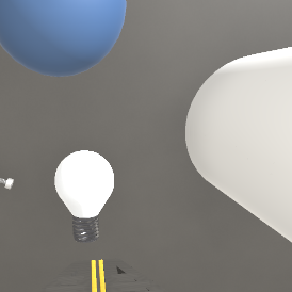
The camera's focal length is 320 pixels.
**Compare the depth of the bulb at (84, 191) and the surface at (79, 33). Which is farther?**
bulb at (84, 191)

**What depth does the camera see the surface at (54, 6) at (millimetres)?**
105

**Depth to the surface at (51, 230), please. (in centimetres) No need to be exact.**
18

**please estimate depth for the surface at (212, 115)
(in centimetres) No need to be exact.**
15

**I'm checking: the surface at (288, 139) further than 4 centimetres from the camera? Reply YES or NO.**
YES

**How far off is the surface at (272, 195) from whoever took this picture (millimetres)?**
105

